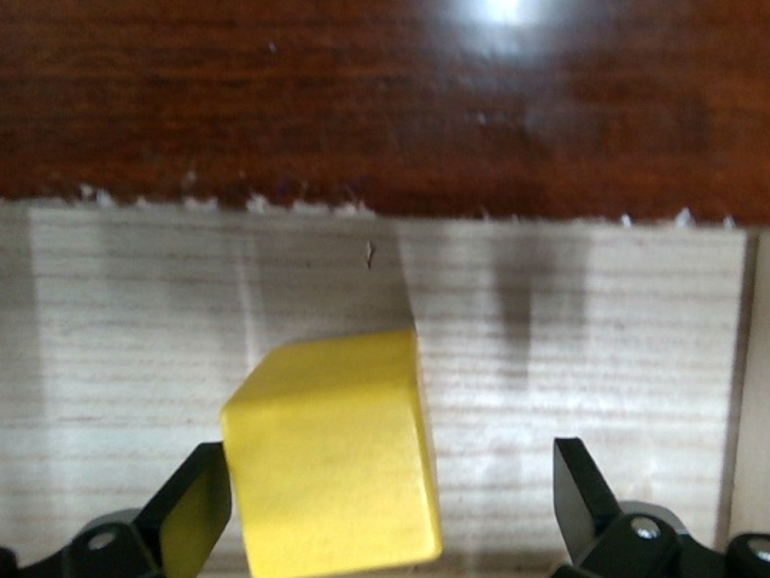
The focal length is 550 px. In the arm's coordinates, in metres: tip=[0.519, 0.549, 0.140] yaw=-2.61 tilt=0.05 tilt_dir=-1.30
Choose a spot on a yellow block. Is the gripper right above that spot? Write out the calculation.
Yellow block: pixel (337, 472)
Going straight down, the gripper lands at: (392, 449)
Gap right in the picture ≈ -0.012 m
Gap up in the picture ≈ 0.009 m, ignoring height (the point only appears below the landing spot because of the viewpoint)
Picture right, in the arm's axes = (cos(yaw), sin(yaw)) = (cos(-2.61), sin(-2.61)) = (-0.862, -0.507)
Picture up, in the arm's axes = (-sin(yaw), cos(yaw)) = (0.507, -0.862)
Move = gap right × picture right + gap up × picture up = -0.012 × (-0.862, -0.507) + 0.009 × (0.507, -0.862) = (0.015, -0.002) m
Target = tip + move = (0.519, 0.549) + (0.015, -0.002) = (0.534, 0.547) m
Length of the move = √(0.015² + (-0.002)²) = 0.015 m
Lined up (within 0.02 m)? 0.015 < 0.02, so yes
